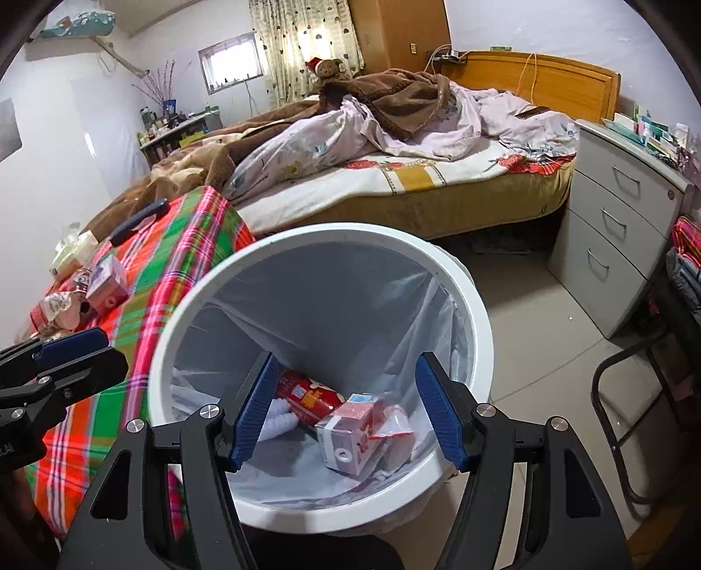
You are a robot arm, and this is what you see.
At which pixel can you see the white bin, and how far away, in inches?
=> <464, 289>, 6.4 inches
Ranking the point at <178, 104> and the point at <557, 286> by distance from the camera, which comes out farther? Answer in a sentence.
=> Of the point at <178, 104> and the point at <557, 286>, the one with the larger depth is the point at <178, 104>.
